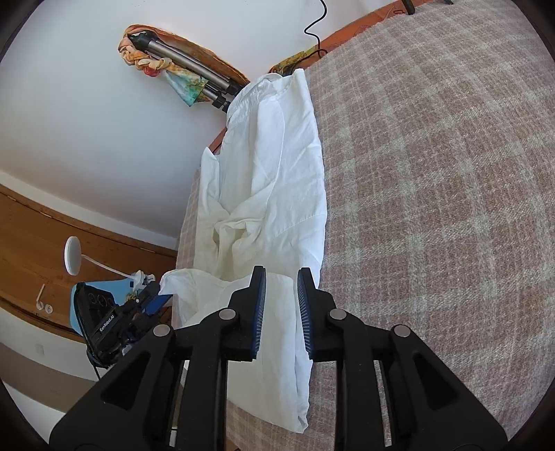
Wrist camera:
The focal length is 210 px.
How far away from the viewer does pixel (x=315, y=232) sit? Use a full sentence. The depth at pixel (x=315, y=232) is 16 cm.
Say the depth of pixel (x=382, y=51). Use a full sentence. From where the picture was taken, pixel (x=382, y=51) is about 15 cm away.
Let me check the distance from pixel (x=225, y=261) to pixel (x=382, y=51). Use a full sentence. Pixel (x=382, y=51) lies at a distance from pixel (x=225, y=261) of about 29 cm.
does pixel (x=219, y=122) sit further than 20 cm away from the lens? Yes.
